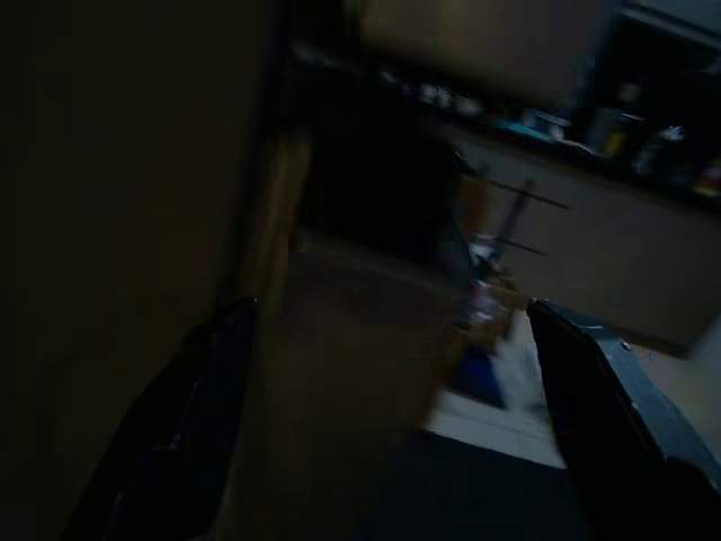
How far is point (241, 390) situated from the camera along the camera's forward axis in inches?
3.66

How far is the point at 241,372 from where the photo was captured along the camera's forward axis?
0.305ft

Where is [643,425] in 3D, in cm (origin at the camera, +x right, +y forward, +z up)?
(4.1, 6.7, -2.3)

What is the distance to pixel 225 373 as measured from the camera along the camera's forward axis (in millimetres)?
86

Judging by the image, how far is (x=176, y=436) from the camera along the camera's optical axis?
0.218ft

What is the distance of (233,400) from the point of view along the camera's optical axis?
3.45 inches

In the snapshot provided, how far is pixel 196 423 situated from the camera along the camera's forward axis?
0.240ft

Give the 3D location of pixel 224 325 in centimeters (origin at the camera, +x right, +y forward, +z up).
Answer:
(-2.8, 9.2, -1.2)

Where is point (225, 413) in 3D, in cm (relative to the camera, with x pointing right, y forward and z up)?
(-2.6, 8.4, -2.7)

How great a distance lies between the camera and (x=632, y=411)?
6.9 centimetres

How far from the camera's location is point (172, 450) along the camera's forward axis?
0.066m

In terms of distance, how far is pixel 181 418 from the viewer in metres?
0.069
